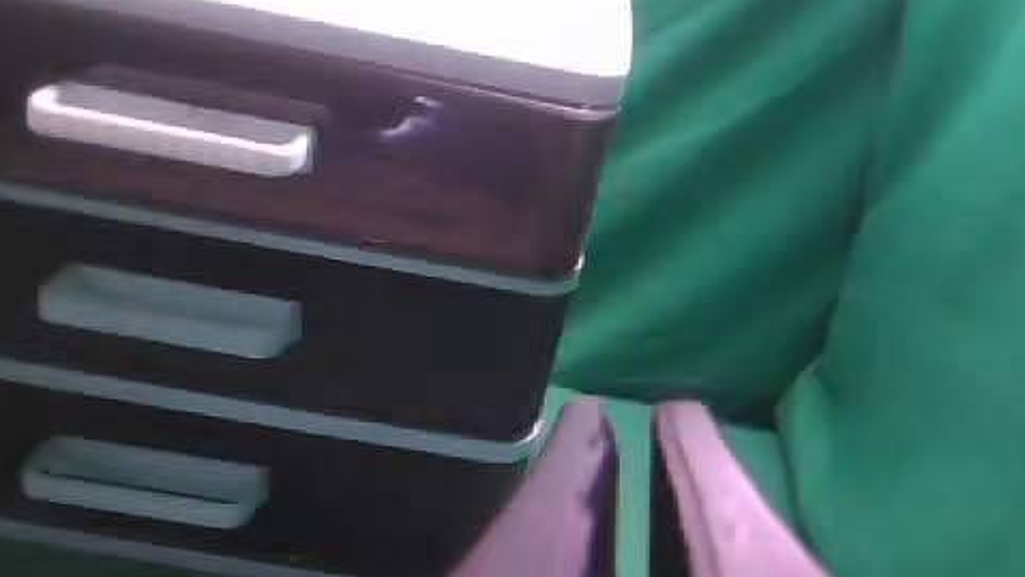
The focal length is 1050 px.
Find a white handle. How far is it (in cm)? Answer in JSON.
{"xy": [71, 112], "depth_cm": 38.9}
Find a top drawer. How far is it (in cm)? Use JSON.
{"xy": [149, 58], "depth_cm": 40.0}
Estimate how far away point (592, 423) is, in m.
0.106
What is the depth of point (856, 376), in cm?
62.6
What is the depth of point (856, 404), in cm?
61.9
